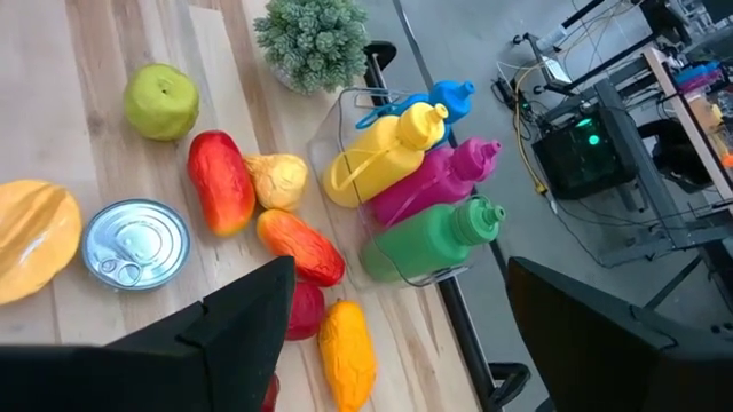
Question: For the next grasp on the can, shift left or shift right?
(A) right
(B) left
Answer: B

Question: What is the depth value of the can?
(A) 33 cm
(B) 66 cm
Answer: A

Question: In this wrist-cam shot, is the green apple on the left or the right side of the fingers?
(A) left
(B) right
Answer: A

Question: Tell me the along-axis distance from the gripper's tips to the green apple.
(A) 17 cm
(B) 28 cm
Answer: B

